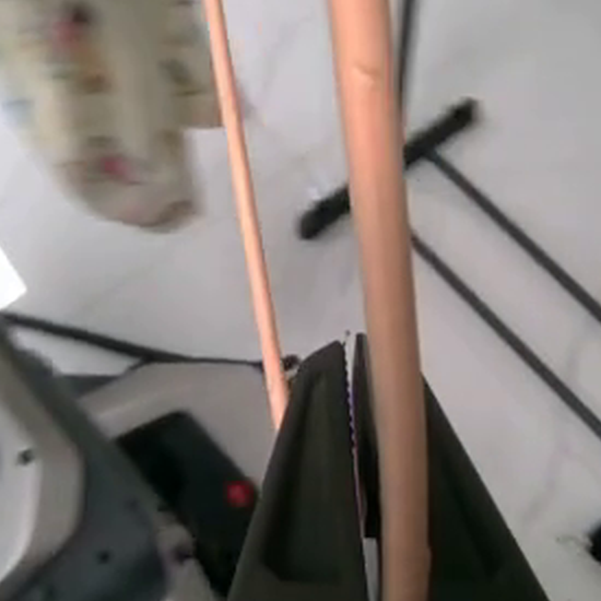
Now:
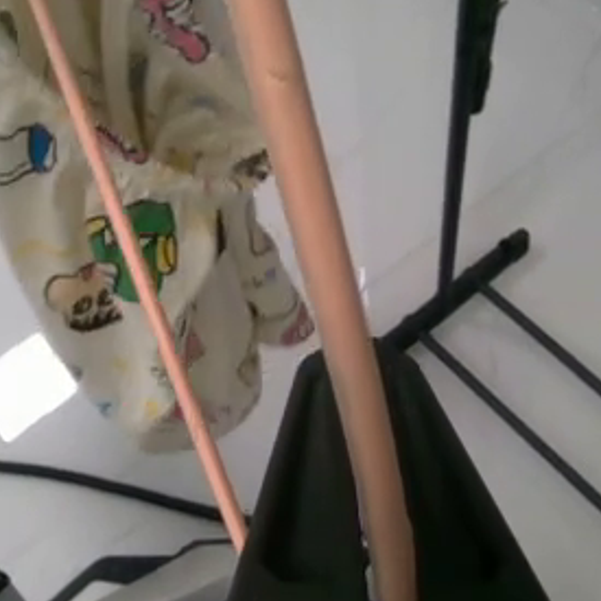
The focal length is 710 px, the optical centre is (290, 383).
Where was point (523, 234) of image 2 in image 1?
[471, 102]
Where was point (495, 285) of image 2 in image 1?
[443, 153]
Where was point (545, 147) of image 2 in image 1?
[498, 21]
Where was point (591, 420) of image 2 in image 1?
[523, 281]
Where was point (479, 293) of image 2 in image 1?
[427, 160]
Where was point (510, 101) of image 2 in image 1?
out of view
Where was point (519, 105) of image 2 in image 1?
out of view
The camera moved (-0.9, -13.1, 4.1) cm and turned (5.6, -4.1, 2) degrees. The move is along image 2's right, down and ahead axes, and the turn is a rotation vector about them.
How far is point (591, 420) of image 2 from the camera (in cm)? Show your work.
Match in image 1: (523, 281)
Lens distortion: small
With the camera's turn undone = (523, 281) rotated by (-5.6, 4.1, -2) degrees = (576, 340)
Parallax in y = 340 - 420 = -80 px
Pixels from centre = 340 - 383 = -43 px
Depth = (focal length × move down - pixels from centre × move ahead) / parallax = (710 × (-13.1) - (-43) × 4.1) / (-80) = (-9301 - (-176.3)) / (-80) = -9124.7 / (-80) = 114.1 cm
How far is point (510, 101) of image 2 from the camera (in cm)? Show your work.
Match in image 1: out of view, so can't triangulate
Estimated depth ≈ 141.5 cm
